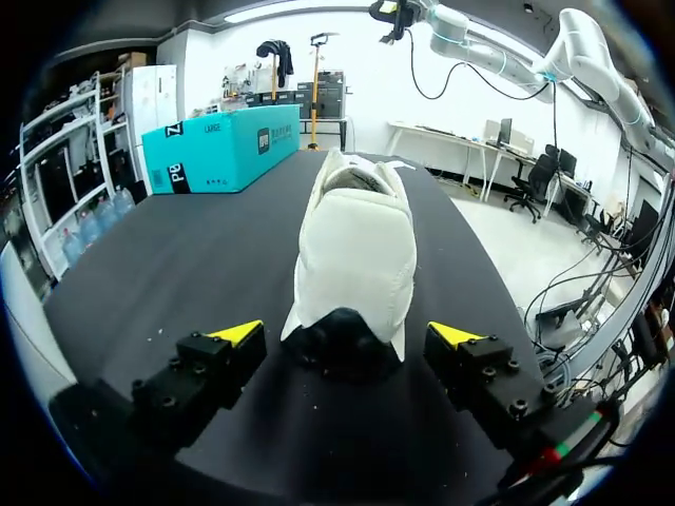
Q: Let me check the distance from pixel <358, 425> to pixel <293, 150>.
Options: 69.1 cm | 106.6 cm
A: 69.1 cm
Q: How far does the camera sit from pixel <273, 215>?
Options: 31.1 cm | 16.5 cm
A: 31.1 cm
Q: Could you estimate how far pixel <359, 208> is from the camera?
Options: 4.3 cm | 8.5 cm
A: 8.5 cm
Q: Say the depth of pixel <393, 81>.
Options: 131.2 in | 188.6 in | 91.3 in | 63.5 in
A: 91.3 in
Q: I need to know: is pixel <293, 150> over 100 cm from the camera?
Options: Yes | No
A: No
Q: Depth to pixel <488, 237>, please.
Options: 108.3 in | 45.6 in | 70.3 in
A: 70.3 in
